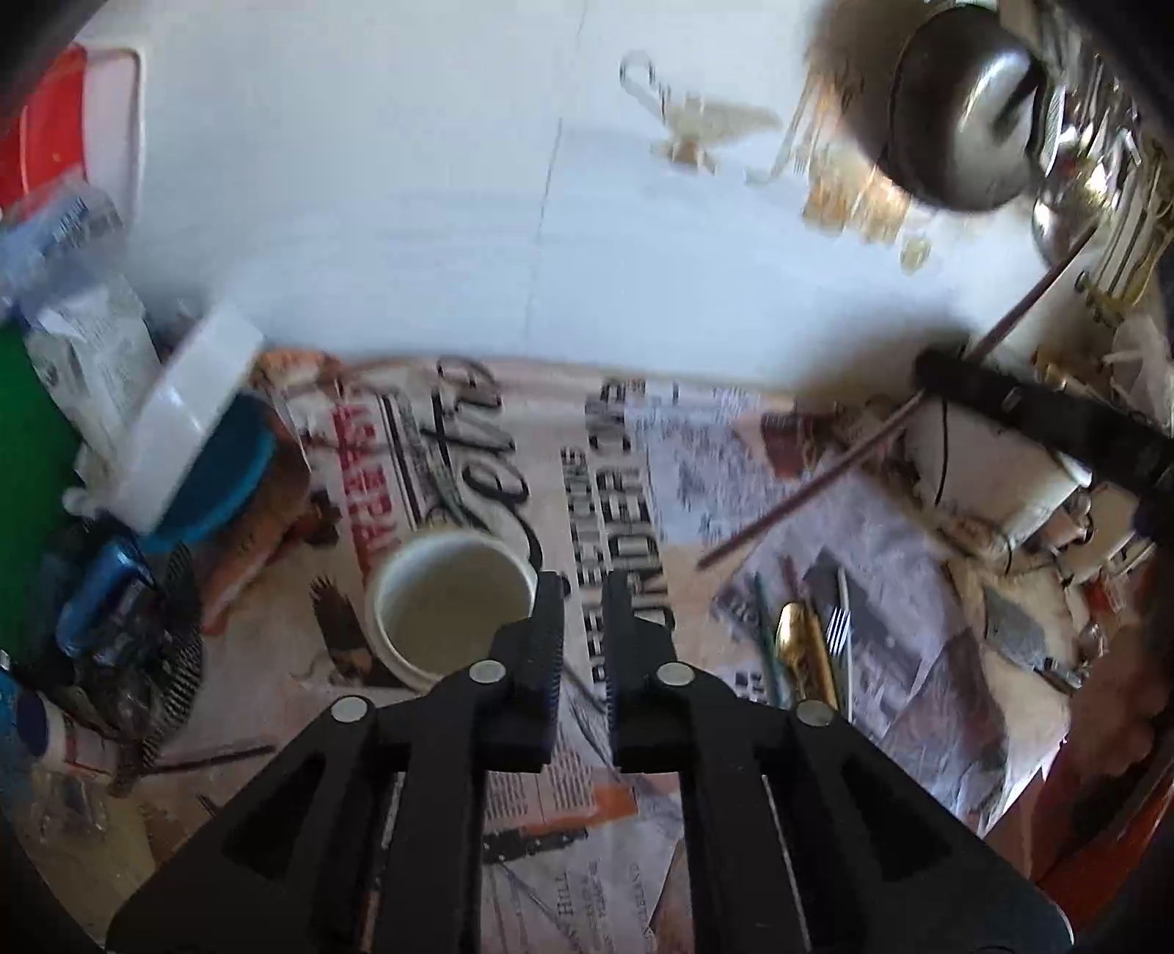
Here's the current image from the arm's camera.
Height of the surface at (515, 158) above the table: 23.4 cm
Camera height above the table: 30.7 cm
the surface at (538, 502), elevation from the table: 0.0 cm
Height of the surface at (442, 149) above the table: 24.0 cm
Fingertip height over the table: 18.6 cm
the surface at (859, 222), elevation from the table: 25.7 cm
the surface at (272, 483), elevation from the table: 2.5 cm
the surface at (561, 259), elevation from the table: 15.3 cm
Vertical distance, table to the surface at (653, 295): 12.9 cm
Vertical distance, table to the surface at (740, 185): 24.7 cm
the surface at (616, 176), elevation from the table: 23.0 cm
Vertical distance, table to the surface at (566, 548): 0.0 cm
